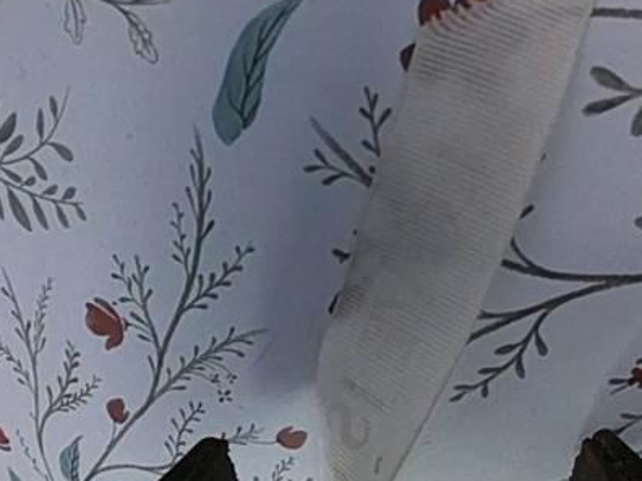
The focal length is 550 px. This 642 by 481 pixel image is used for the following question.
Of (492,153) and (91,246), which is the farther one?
(91,246)

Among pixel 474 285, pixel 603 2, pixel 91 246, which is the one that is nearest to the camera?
pixel 603 2

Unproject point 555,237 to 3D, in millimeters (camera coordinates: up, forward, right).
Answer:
(0, 86, 39)

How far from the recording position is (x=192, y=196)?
10.4 centimetres

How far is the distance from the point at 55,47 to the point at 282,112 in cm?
5.5

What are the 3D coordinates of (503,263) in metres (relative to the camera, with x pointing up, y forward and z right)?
(-0.004, 0.090, 0.031)

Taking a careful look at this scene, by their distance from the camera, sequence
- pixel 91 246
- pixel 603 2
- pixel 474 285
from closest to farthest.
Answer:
pixel 603 2
pixel 474 285
pixel 91 246

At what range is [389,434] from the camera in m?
0.107

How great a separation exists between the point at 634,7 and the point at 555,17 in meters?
0.013

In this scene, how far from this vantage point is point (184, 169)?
103 mm

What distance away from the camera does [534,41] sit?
0.254 ft

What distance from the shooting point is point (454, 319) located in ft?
0.312

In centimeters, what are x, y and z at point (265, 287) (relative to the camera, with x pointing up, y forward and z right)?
(-0.9, 10.5, -1.1)

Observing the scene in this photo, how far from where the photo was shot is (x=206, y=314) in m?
0.111

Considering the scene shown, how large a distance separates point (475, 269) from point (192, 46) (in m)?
0.064

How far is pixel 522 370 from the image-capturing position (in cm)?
9.4

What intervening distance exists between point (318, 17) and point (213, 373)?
7.5 centimetres

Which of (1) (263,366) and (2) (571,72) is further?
(1) (263,366)

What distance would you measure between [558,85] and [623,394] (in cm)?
5.9

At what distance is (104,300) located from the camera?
11.9 cm

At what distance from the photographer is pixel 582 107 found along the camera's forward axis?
7.8 centimetres

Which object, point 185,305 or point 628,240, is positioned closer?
point 628,240

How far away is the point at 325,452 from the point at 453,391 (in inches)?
1.28
